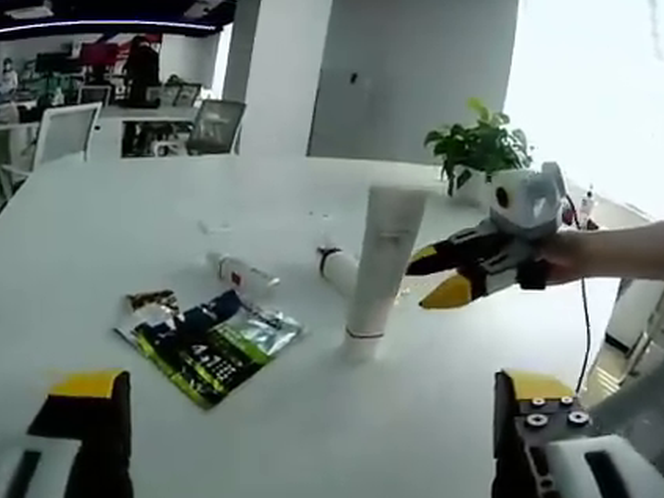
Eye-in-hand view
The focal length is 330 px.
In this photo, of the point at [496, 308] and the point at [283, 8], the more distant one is the point at [283, 8].
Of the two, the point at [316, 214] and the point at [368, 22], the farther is the point at [368, 22].
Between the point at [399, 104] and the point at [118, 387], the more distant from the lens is the point at [399, 104].
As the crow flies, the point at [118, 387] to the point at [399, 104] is 3.39 meters.
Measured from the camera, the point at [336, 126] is 3.61 meters away.
